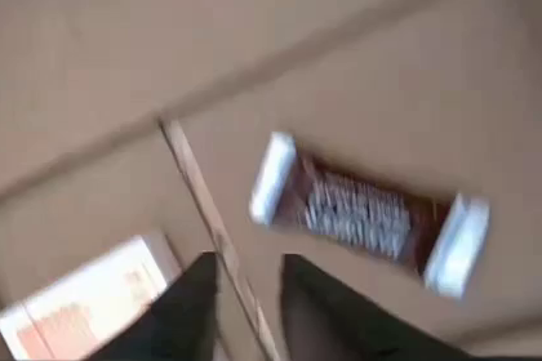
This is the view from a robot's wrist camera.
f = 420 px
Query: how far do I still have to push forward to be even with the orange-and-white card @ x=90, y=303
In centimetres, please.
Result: I'd say 8 cm.
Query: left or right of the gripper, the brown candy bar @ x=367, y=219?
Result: That's right.
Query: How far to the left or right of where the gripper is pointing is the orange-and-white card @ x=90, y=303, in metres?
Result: 0.07 m left.
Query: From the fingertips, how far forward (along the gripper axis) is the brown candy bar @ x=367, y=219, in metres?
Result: Estimated 0.05 m.
